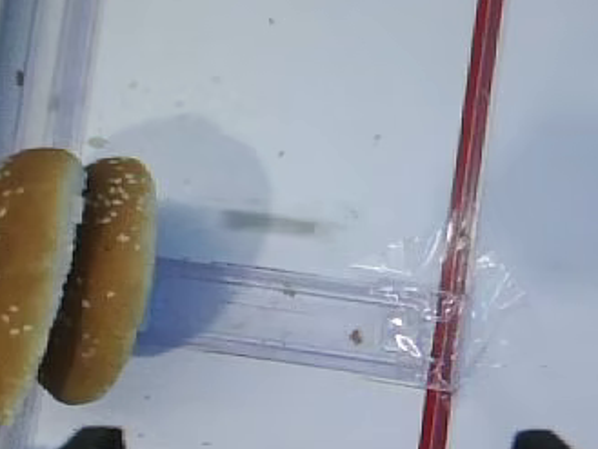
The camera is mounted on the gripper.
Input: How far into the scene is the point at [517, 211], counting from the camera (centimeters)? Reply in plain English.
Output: The camera is separated from the point at [517, 211] by 35.3 cm.
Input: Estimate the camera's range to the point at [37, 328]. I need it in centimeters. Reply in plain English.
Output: The camera is separated from the point at [37, 328] by 25.7 cm.
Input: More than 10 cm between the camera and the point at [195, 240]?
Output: Yes.
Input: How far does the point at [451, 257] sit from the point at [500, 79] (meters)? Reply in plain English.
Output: The 3D distance between the point at [500, 79] and the point at [451, 257] comes to 0.075 m.
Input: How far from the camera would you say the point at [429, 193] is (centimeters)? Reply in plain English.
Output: The point at [429, 193] has a depth from the camera of 35.7 cm.
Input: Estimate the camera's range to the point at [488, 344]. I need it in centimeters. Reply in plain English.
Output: The point at [488, 344] is at a depth of 34.8 cm.
